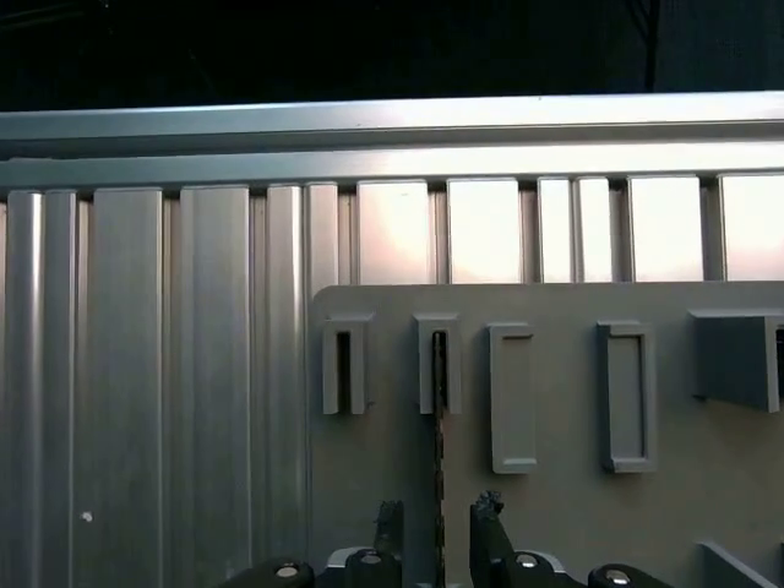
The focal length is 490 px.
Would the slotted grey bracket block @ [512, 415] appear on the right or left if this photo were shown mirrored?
Left

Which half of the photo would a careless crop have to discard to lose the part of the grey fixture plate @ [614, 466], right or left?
Right

